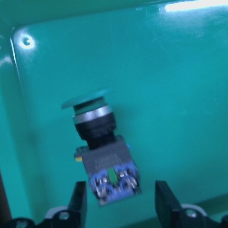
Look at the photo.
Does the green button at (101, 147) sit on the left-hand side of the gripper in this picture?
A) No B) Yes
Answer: B
